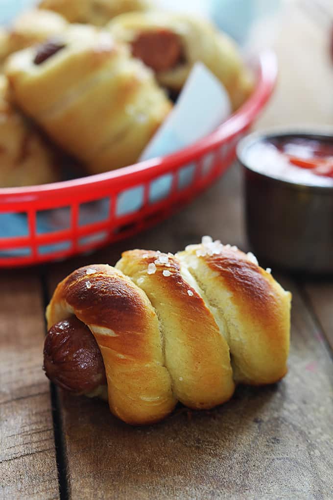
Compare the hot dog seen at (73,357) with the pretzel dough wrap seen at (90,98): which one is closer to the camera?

The hot dog, by the look of it.

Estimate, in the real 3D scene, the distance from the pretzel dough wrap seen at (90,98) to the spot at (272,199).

About 0.09 m, straight-line.

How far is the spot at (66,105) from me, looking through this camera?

Close to 0.36 m.

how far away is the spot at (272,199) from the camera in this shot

It's about 0.35 m away.

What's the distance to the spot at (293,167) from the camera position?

Estimated at 0.36 m.

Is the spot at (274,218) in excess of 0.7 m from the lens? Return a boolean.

false

